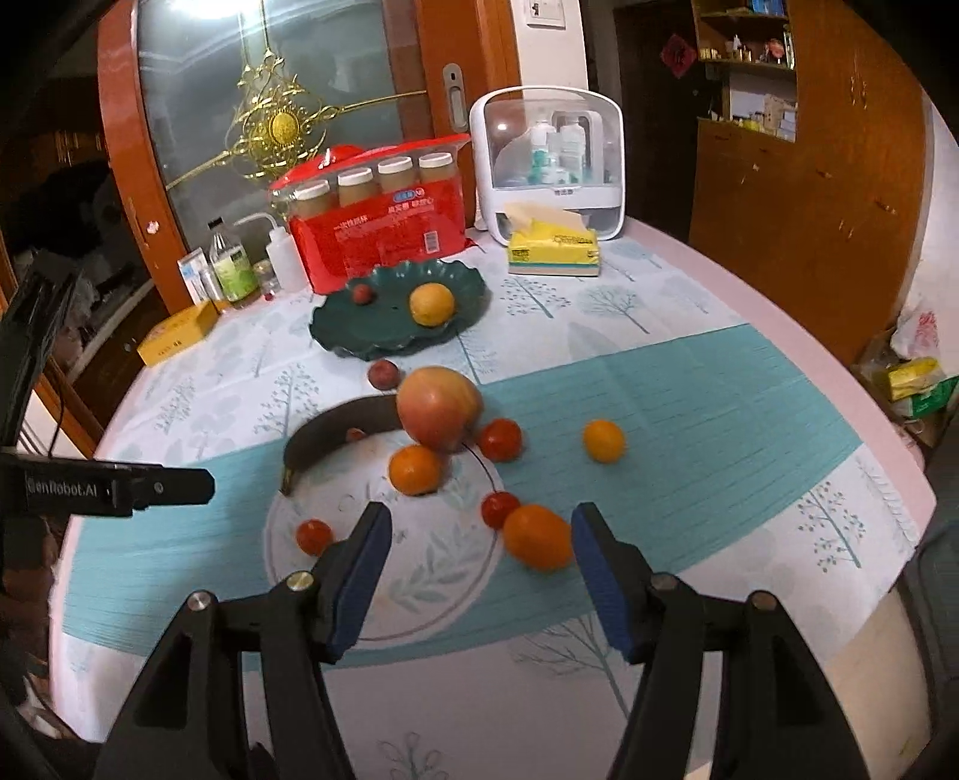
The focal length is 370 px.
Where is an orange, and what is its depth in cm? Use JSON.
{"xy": [537, 537], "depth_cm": 20.3}
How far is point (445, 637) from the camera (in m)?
0.20
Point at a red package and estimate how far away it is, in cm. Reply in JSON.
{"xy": [418, 223], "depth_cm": 53.2}
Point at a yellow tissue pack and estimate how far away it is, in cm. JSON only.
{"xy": [187, 326], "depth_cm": 51.7}
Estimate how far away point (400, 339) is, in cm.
41.6
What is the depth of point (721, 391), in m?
0.31
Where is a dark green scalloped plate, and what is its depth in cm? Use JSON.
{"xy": [381, 329], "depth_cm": 44.5}
